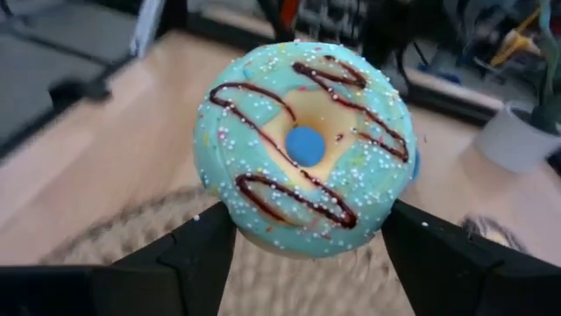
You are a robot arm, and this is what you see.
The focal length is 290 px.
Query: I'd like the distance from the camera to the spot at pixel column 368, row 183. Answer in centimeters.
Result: around 8.8 centimeters
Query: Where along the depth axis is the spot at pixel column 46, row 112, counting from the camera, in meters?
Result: around 0.286 meters
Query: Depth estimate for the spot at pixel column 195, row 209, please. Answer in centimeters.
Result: around 24.8 centimeters
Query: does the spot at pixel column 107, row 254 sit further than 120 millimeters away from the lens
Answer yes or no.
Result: yes
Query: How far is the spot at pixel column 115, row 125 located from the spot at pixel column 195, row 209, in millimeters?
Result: around 138 millimeters
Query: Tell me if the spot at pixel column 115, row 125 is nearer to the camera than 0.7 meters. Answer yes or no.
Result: yes
